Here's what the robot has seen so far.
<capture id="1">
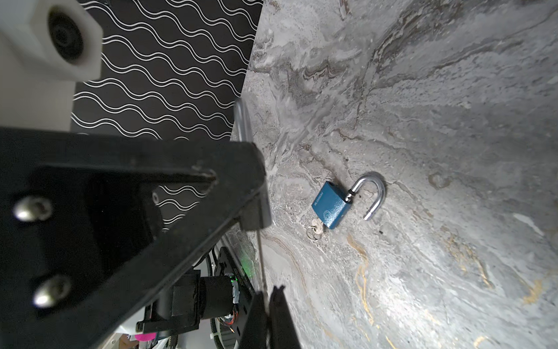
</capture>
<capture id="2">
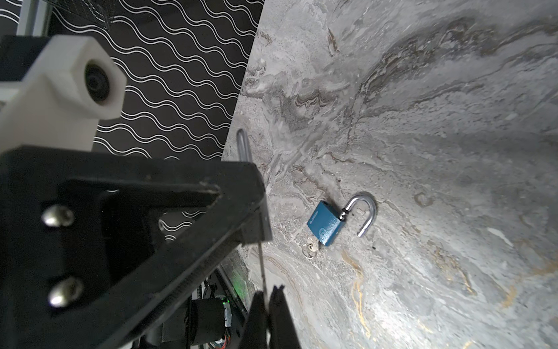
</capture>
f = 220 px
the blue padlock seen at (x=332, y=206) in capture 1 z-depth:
0.241 metres
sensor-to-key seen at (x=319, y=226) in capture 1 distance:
0.266 metres
